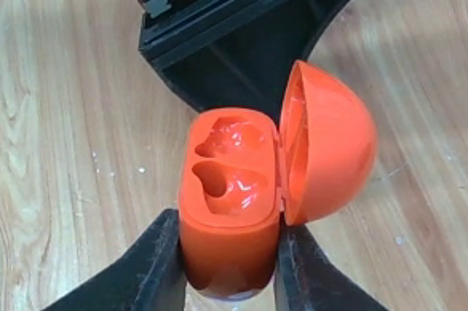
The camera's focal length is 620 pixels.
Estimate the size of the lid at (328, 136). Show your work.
True size ≈ 3.0 cm
Opposite edges: (328, 74), (328, 214)
Size in pixels = 214 - 74 = 140 px
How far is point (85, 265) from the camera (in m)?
0.286
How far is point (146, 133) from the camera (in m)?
0.323
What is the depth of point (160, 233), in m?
0.127
